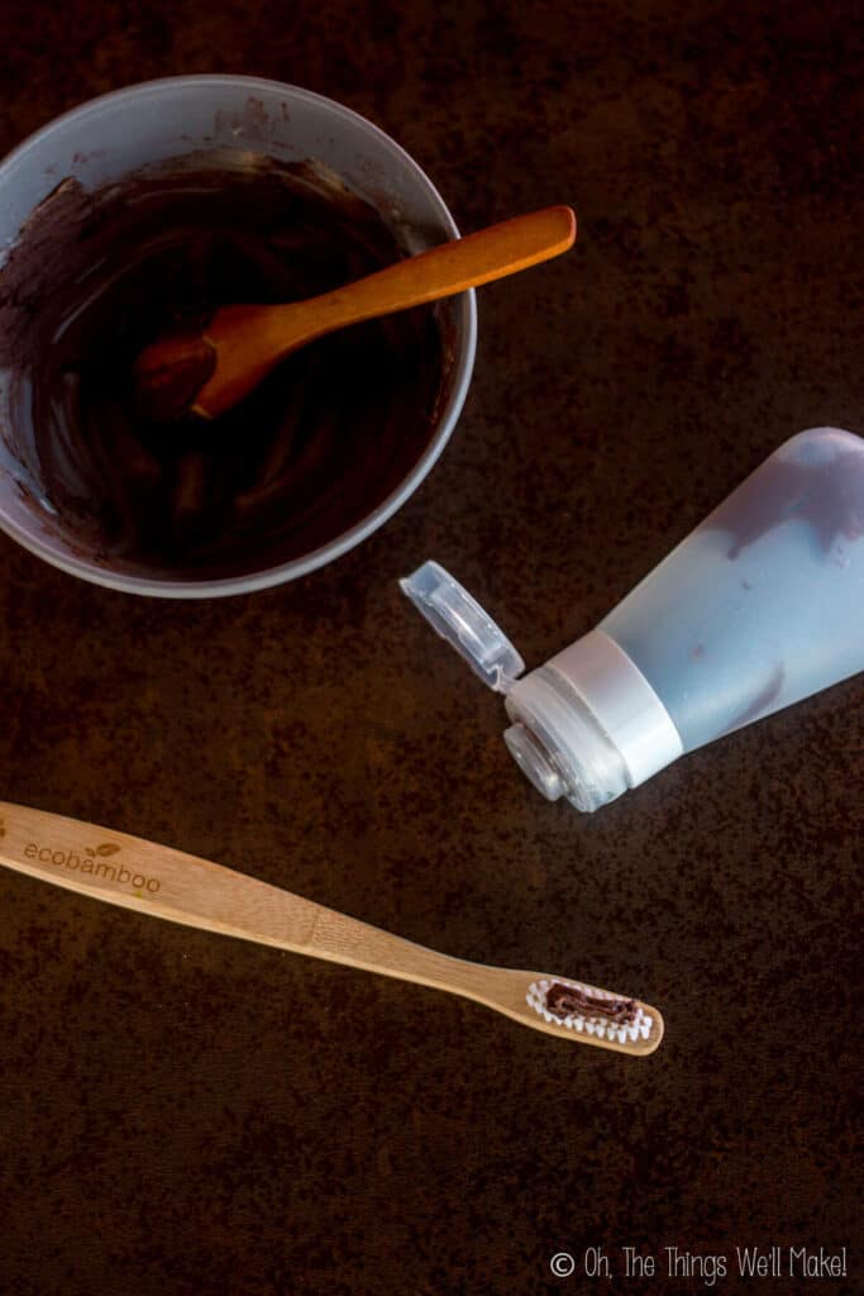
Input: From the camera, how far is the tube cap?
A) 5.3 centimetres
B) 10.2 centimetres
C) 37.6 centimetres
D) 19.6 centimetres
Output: C
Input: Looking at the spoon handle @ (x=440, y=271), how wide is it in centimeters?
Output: 0.9 centimetres
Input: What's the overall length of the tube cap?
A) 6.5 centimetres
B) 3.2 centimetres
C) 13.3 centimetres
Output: B
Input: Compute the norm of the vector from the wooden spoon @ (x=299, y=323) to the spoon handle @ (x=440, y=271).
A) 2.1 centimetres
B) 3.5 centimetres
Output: B
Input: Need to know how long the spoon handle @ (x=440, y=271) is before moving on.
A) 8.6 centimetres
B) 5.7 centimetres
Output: B
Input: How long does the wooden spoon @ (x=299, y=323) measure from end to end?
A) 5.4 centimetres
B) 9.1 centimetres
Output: B
